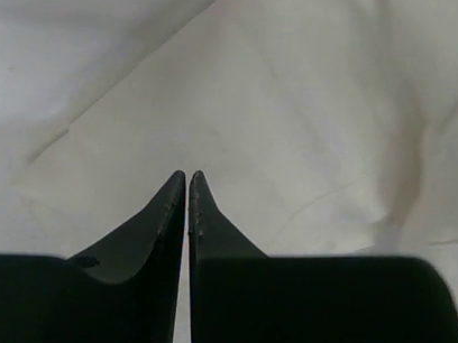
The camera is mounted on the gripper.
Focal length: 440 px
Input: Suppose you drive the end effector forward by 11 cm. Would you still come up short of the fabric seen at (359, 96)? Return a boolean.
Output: false
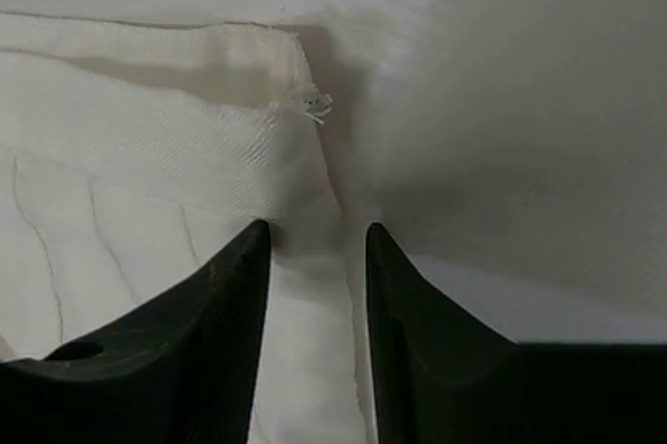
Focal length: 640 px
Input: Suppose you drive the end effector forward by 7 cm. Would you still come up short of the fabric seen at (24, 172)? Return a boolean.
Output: false
